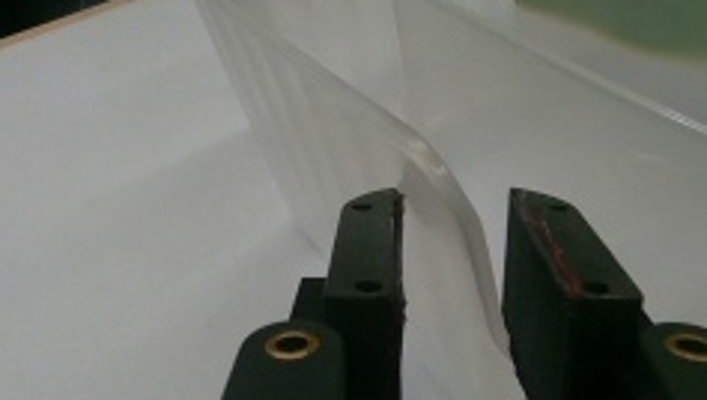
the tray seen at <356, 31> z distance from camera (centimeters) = 20
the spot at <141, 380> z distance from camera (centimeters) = 18
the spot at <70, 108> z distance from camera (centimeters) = 29
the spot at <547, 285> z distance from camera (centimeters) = 8
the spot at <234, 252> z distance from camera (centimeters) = 21
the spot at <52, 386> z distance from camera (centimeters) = 18
